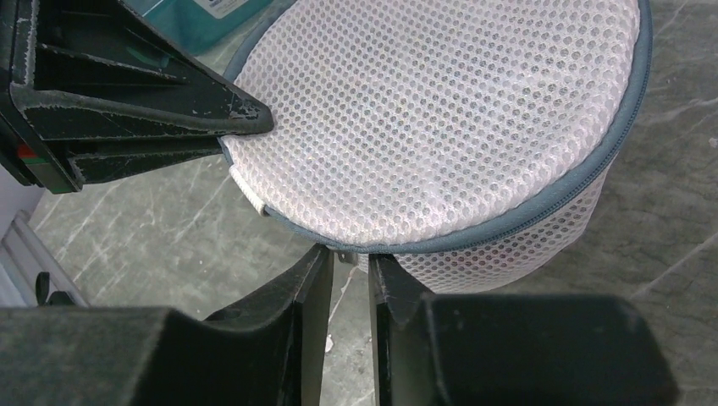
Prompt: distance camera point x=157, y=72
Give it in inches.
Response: 5.6

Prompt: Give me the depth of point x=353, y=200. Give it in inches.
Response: 5.2

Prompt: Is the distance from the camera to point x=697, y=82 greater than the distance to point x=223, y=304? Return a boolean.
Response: False

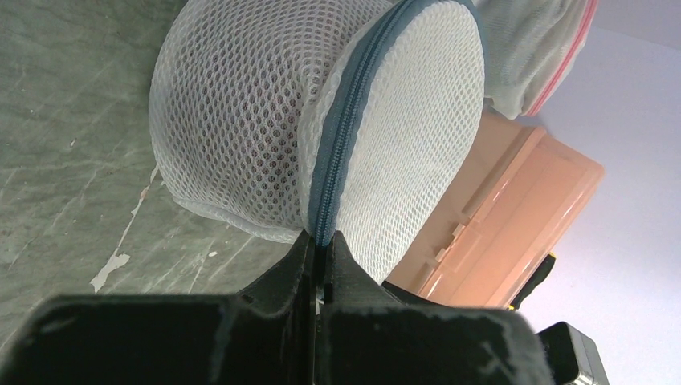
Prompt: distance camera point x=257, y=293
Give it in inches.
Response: 3.1

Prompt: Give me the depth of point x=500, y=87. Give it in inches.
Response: 14.3

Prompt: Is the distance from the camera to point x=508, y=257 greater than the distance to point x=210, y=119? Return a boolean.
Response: True

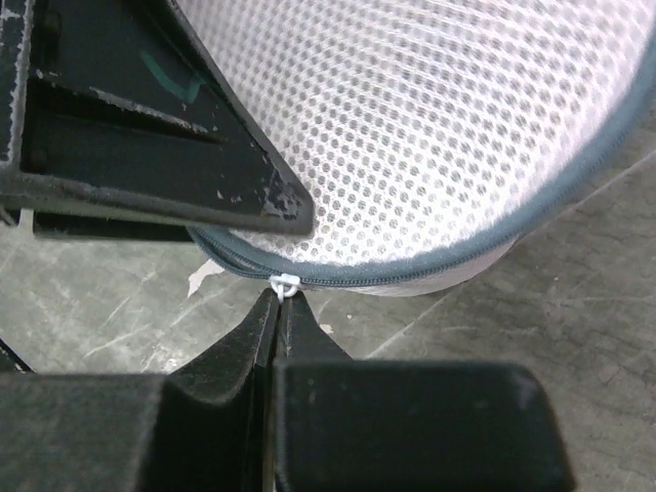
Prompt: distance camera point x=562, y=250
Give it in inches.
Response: 9.3

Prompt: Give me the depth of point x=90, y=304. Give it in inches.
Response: 11.3

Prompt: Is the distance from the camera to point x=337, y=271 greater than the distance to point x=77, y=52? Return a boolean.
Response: True

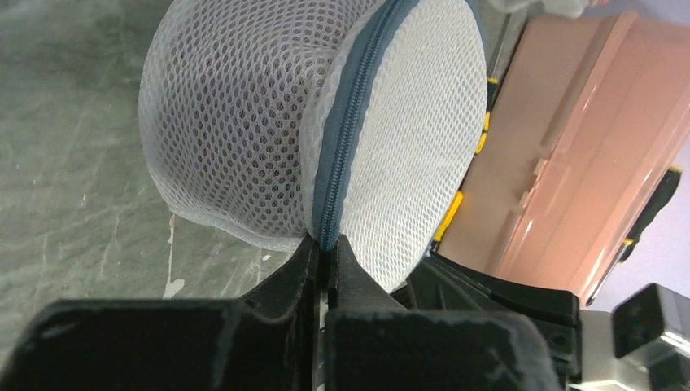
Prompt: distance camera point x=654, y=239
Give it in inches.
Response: 22.2

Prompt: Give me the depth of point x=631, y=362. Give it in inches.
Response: 8.1

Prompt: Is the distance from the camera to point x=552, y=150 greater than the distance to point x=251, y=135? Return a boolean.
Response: True

